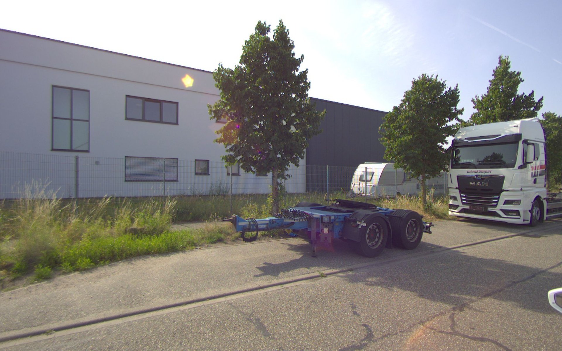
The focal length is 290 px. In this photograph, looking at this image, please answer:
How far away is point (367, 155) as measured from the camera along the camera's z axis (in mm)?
29955

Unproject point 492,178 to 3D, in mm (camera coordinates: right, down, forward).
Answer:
(7403, 19, 10196)

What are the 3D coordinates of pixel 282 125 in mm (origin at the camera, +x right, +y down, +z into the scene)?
(-37, -1535, 8871)

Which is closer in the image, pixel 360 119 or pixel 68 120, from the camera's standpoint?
pixel 68 120

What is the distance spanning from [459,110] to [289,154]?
327 inches

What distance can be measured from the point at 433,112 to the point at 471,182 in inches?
123

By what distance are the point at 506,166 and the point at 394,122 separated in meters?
4.50

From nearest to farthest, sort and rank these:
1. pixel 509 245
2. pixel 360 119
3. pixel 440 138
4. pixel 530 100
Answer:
pixel 509 245
pixel 440 138
pixel 530 100
pixel 360 119

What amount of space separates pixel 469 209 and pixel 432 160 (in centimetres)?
238

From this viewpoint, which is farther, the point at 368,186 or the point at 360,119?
the point at 360,119

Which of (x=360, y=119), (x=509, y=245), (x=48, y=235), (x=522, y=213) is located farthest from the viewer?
(x=360, y=119)

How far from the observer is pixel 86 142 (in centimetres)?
1781

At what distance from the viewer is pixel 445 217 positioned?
11658mm

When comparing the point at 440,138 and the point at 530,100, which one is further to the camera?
the point at 530,100

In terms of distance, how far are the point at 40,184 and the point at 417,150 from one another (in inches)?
789

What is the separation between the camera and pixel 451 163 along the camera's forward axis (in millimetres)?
11350

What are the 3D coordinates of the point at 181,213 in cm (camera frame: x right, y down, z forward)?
(-376, 128, 1060)

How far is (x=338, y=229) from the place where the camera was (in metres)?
6.09

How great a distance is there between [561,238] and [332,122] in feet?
68.5

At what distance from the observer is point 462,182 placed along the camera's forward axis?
10.8m

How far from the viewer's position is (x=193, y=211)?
35.1 ft

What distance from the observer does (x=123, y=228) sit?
702 centimetres

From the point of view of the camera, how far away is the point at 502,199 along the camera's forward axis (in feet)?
32.6
